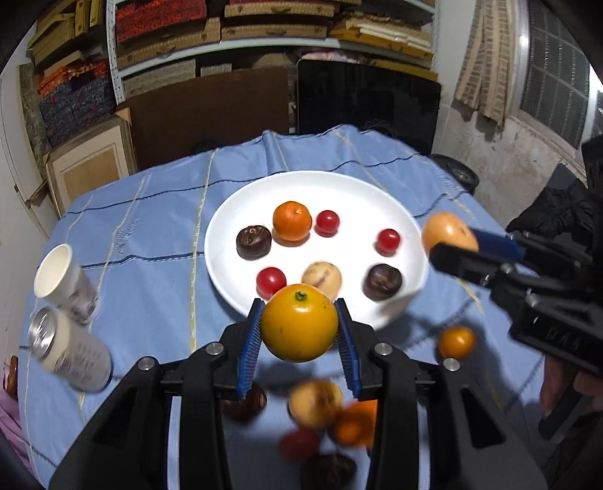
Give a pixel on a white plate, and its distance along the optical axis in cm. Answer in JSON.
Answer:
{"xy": [226, 241], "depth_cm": 26.5}

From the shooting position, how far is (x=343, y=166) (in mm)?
414

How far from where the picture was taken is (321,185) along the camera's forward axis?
341 millimetres

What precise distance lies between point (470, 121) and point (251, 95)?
135.1 centimetres

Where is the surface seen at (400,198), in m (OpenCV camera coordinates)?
(0.176, -0.086, 0.365)

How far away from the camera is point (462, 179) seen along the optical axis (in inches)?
42.11

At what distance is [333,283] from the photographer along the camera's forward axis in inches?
8.24

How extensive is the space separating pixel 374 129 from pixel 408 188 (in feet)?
3.279

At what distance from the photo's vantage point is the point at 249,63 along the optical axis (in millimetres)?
910

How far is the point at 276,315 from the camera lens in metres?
0.094

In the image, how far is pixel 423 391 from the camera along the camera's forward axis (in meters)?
0.063

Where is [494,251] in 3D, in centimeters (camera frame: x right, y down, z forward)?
(13.1, 0.2, 11.4)

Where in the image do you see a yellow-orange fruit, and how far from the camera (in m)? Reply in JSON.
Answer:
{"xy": [300, 327], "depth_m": 0.090}

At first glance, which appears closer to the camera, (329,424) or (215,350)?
(215,350)

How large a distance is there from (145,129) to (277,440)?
1275 millimetres

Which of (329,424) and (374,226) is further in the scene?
(374,226)

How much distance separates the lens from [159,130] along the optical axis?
0.897 metres

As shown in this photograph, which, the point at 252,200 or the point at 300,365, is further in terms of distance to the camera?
the point at 252,200

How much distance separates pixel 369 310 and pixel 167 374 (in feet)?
0.636
